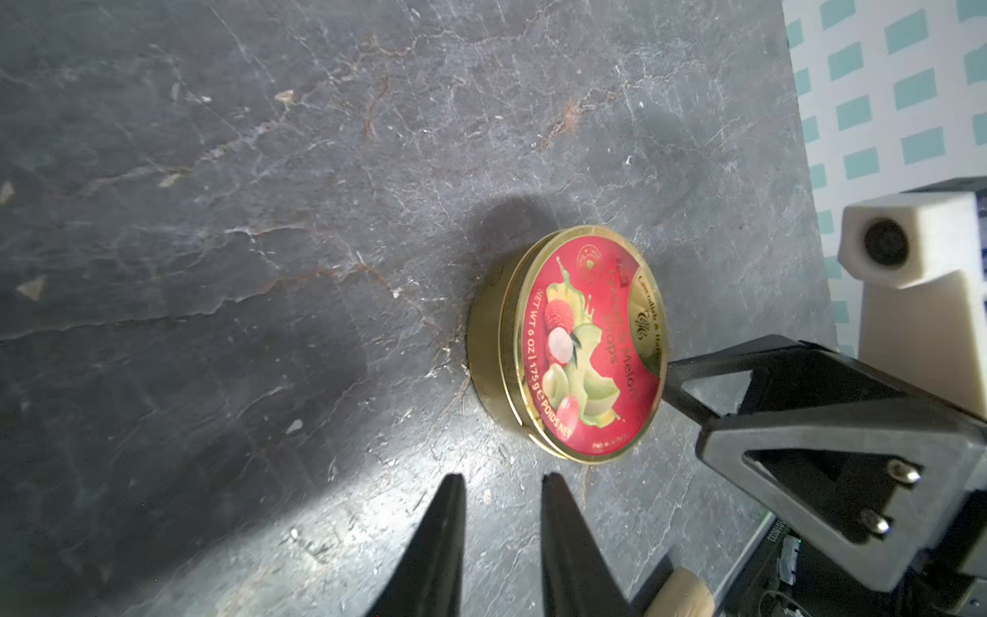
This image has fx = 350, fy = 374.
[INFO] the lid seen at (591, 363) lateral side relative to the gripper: right
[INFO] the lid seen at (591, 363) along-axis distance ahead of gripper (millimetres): 61
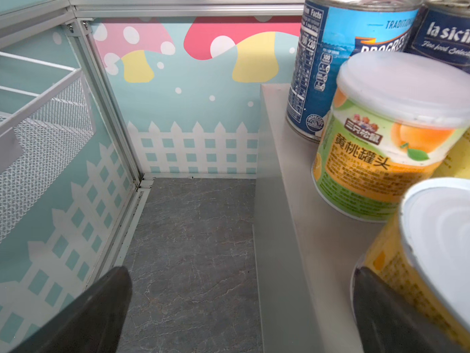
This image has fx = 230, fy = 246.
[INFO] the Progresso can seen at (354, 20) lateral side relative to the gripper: right
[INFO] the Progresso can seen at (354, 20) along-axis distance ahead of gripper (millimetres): 115
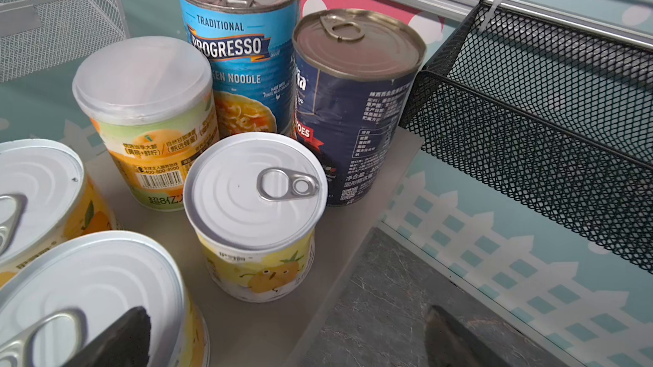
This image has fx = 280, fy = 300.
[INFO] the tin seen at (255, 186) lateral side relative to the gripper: left
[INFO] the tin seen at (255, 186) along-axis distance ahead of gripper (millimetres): 67
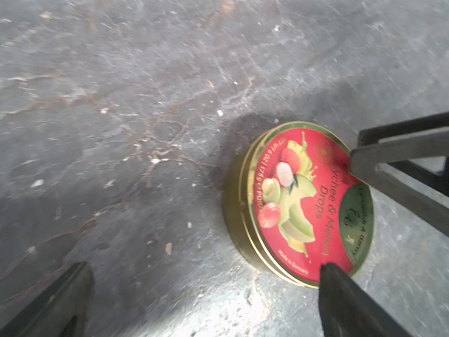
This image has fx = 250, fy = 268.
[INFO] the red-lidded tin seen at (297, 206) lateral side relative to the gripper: right
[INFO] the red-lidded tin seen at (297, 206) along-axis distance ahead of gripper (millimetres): 61
